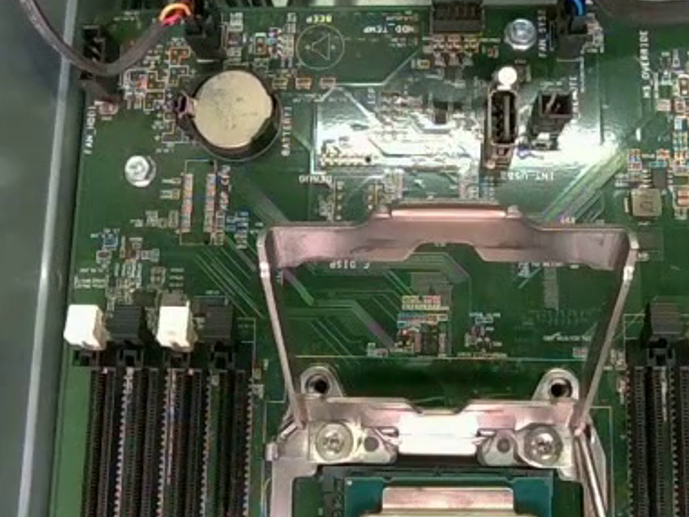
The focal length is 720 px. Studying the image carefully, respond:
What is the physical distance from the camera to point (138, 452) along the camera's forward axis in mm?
168

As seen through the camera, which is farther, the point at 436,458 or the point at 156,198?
the point at 156,198

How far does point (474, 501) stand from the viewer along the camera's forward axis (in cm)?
15.0

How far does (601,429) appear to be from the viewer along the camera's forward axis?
0.522 ft

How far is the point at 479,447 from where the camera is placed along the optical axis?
15.6 cm

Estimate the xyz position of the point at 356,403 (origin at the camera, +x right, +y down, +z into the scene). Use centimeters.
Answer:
(0.3, 3.2, 16.0)

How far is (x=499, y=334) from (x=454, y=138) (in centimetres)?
4.9

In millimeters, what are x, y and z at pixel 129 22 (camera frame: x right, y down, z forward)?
(-56, -61, 191)

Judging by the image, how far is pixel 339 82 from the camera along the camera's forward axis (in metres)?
0.182

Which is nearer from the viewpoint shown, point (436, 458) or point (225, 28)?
point (436, 458)

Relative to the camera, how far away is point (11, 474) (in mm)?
161

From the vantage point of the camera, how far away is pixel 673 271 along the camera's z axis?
164mm

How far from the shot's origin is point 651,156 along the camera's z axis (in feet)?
0.556

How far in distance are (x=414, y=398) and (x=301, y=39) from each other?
3.72 inches

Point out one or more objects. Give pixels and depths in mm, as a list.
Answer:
- cpu cover (445, 227): 111 mm

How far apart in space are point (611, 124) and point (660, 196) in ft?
0.070
